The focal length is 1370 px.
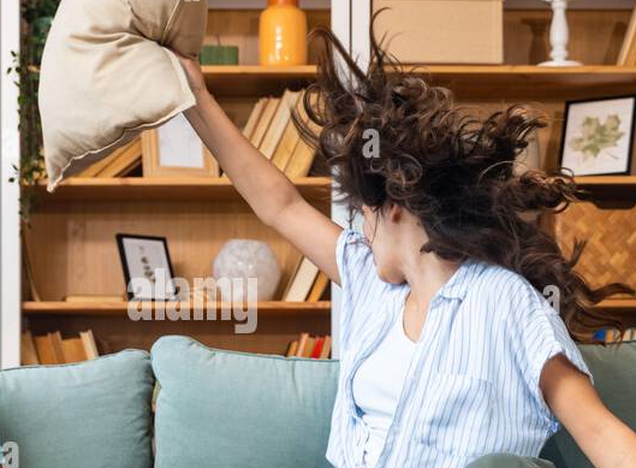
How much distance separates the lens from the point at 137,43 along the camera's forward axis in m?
2.16

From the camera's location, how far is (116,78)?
2.14m

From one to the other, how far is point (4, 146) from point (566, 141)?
5.67 feet

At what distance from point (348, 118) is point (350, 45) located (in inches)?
72.8

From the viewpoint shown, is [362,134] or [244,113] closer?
[362,134]

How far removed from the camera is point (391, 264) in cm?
223

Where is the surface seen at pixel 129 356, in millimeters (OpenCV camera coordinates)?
(-330, 214, 2379)

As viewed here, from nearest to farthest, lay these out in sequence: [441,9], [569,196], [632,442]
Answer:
[632,442]
[569,196]
[441,9]

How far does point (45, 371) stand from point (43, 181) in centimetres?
174

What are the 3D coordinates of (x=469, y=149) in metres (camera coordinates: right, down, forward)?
(0.23, -0.13, 2.20)

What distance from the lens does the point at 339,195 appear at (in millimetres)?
2335

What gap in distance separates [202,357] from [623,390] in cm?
71

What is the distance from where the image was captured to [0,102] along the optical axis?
431cm

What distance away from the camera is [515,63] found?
4.50 meters

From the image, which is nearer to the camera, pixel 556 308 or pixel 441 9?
pixel 556 308

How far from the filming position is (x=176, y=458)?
7.50 feet

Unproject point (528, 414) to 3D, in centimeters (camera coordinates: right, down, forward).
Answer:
(32, 27, 211)

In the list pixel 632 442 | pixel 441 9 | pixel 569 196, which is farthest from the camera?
pixel 441 9

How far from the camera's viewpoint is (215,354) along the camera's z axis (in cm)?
237

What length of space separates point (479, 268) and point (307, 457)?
418 millimetres

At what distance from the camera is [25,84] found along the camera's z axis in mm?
3994

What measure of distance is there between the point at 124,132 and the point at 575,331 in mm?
868

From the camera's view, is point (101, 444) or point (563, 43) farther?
point (563, 43)
